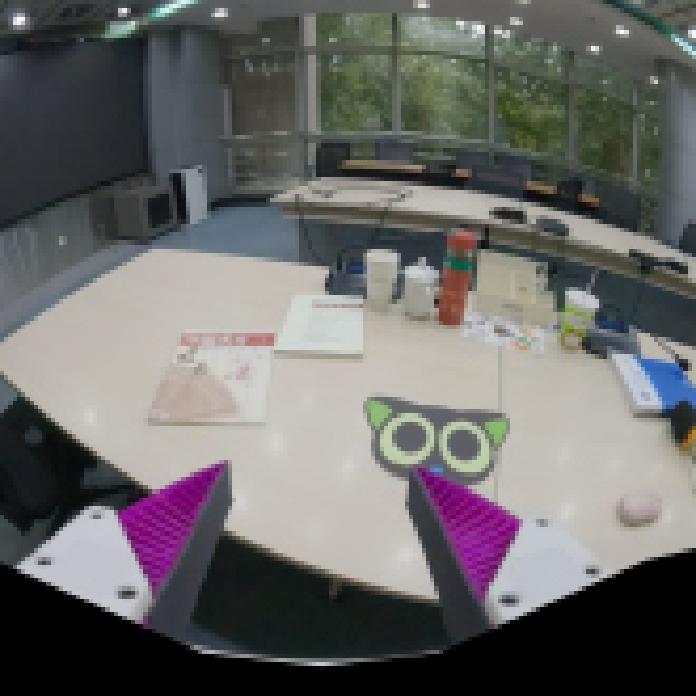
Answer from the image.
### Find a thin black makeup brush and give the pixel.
The camera can't see the thin black makeup brush from here.

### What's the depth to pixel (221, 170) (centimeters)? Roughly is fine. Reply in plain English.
Roughly 495 centimeters.

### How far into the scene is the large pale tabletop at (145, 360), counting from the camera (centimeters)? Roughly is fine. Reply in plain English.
It's roughly 71 centimeters from the lens.

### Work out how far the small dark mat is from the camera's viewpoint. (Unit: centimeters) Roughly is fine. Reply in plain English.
Roughly 58 centimeters from the viewpoint.

